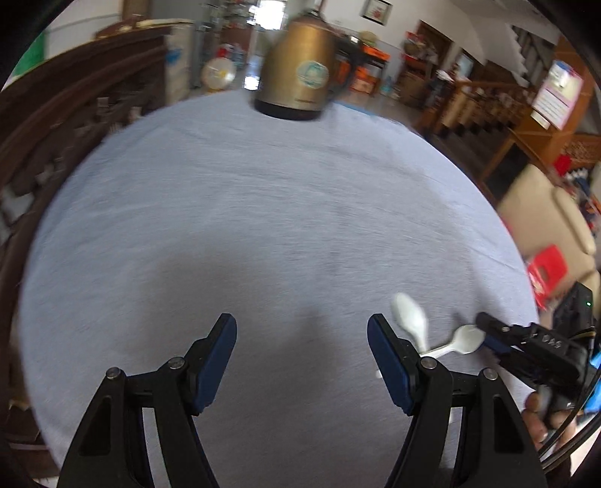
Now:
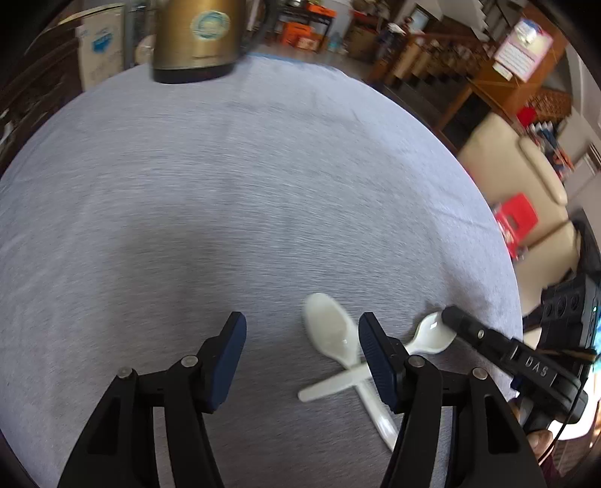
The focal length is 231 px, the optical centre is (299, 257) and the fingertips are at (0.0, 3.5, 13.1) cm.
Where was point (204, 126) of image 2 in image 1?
[315, 163]
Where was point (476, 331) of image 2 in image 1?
[501, 327]
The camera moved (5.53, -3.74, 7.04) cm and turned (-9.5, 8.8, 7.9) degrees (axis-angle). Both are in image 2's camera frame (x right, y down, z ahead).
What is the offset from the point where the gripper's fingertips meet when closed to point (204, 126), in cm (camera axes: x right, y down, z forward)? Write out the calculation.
In image 1: (315, 163)
Lens distortion: too large to triangulate
Depth ≈ 19.6 cm
Right of the camera ≈ -9.8 cm
Down from the camera ≈ -13.6 cm
Offset = (right, down, depth) - fingertips = (-9.8, -13.6, 19.6) - (0.0, 3.5, 13.1) = (-9.8, -17.1, 6.5) cm
Is that point where the fingertips would close? no
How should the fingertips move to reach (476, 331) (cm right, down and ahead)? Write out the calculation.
In image 1: (501, 327)
Lens distortion: large, but it has little effect on this depth
With the camera's turn undone = (501, 327) rotated by (9.5, -8.8, -7.9) degrees = (446, 259)
Parallax in y = 259 - 331 = -72 px
Pixels from centre = 259 - 257 = 2 px
Depth = (focal length * move down - pixels from centre * move ahead) / parallax = (231 * (-3.74) - 2 * 7.04) / (-72) = (-863.94 - 14.08) / (-72) = -878.02 / (-72) = 12.2 cm
Right of the camera ≈ 12.5 cm
Down from the camera ≈ 5.2 cm
Offset = (right, down, depth) - fingertips = (12.5, 5.2, 12.2) - (0.0, 3.5, 13.1) = (12.5, 1.7, -0.9) cm
Is that point where the fingertips would close? no
